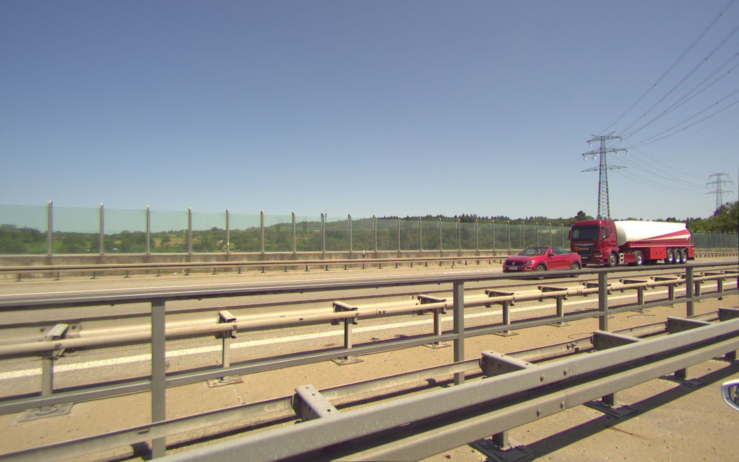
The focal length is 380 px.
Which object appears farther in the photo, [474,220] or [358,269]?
[474,220]

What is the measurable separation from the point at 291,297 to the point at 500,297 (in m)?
6.62

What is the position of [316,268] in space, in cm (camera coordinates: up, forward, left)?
(-204, 2278, 336)

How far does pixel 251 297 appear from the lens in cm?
1052

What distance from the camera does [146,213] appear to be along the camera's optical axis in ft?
65.5

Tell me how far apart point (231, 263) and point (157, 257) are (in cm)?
375

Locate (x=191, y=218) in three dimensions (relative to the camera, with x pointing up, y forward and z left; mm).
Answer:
(788, 21102, 10077)

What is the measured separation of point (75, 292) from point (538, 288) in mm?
13313

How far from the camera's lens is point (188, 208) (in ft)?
68.8

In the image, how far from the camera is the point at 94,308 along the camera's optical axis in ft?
29.0

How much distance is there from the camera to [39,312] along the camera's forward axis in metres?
8.54

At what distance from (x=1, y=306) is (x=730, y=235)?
85704 millimetres

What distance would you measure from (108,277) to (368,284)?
12643mm

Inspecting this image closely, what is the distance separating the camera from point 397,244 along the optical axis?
28.1m

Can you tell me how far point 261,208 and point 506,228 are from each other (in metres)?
21.9

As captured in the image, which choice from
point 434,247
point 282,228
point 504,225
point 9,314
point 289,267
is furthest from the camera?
point 282,228

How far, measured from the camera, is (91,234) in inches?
739

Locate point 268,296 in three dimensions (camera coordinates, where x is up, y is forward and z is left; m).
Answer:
(-1.71, 10.79, 2.95)

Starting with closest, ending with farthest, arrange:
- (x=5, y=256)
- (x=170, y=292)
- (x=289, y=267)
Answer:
(x=170, y=292) → (x=5, y=256) → (x=289, y=267)

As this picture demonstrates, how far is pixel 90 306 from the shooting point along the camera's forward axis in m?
9.18

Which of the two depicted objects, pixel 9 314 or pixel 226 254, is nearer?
pixel 9 314

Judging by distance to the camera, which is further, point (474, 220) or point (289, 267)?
point (474, 220)

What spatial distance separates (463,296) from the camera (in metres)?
5.70
